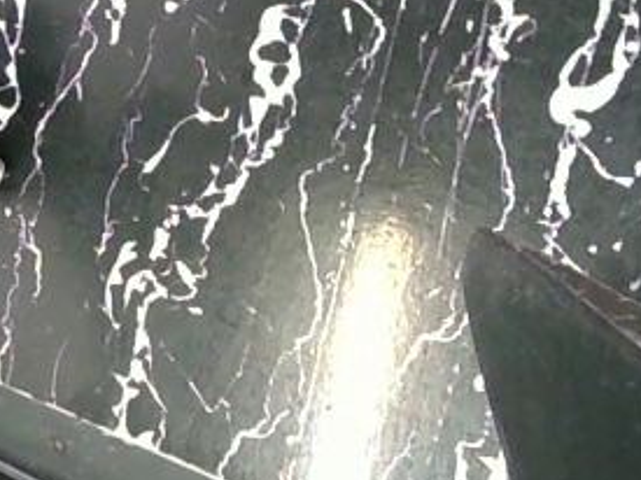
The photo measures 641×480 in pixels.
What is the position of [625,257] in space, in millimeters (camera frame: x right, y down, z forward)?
(105, 5, 334)

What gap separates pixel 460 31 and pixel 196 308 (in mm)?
161

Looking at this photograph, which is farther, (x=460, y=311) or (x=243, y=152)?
(x=243, y=152)

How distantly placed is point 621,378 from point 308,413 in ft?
0.946

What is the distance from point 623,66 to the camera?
1.106 ft

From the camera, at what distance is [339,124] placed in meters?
0.379

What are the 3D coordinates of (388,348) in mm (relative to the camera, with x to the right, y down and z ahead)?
(25, 41, 365)

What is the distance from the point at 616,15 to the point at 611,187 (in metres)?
0.063

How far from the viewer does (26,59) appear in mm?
450

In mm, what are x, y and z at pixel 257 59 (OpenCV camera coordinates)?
(-28, -80, 397)

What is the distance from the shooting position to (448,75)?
36.2 centimetres

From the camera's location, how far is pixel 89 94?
1.417ft

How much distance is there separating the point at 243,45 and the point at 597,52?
0.148 meters

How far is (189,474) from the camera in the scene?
40.3 centimetres

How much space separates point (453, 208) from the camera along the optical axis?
358 mm

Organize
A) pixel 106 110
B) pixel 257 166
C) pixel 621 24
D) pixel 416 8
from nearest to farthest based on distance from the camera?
pixel 621 24 → pixel 416 8 → pixel 257 166 → pixel 106 110

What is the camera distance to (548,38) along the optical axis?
1.142 feet

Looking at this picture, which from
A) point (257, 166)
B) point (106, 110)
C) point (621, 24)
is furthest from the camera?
point (106, 110)

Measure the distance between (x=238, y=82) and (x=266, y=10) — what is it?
0.034 m

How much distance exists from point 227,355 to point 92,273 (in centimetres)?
8.0

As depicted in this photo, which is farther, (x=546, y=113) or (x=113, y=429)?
(x=113, y=429)

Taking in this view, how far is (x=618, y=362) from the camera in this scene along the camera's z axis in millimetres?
96
